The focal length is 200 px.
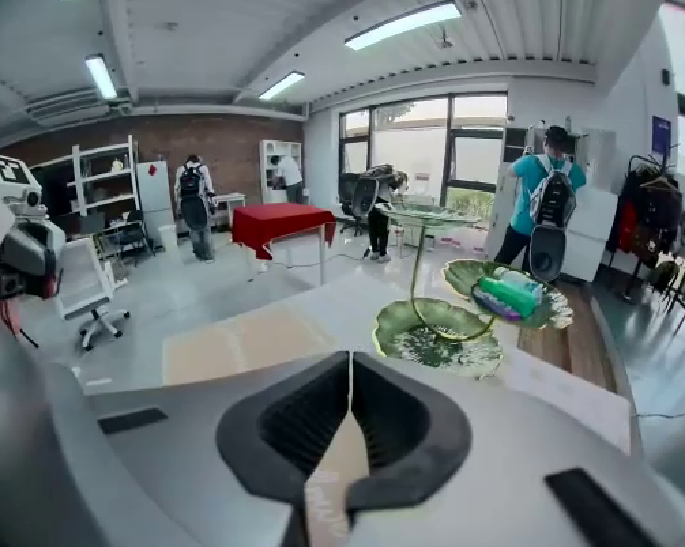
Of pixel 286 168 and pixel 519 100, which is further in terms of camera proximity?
pixel 286 168

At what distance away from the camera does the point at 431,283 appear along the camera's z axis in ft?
7.108

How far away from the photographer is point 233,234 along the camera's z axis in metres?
1.941

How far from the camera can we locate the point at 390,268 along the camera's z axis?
253.8cm

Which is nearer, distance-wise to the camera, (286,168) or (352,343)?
(352,343)

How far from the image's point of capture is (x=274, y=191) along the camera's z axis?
4357mm

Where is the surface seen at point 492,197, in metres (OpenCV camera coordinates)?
(2.293, -1.127, 2.576)

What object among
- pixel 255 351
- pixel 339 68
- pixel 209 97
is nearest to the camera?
pixel 255 351

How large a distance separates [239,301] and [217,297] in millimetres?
276

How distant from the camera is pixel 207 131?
326.2 centimetres

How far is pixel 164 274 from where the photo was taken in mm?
2275

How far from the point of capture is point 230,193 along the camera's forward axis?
401.6 cm

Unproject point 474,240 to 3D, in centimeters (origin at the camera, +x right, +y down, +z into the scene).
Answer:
(188.6, -45.3, 259.2)

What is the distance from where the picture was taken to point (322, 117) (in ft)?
13.463

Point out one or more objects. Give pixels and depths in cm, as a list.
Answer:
- packets (511, 297): 22.6 cm
- stand (440, 335): 36.2 cm

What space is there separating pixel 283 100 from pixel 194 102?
6.421ft

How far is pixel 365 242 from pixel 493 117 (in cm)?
286.9

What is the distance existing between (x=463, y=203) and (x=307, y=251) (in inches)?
104.55
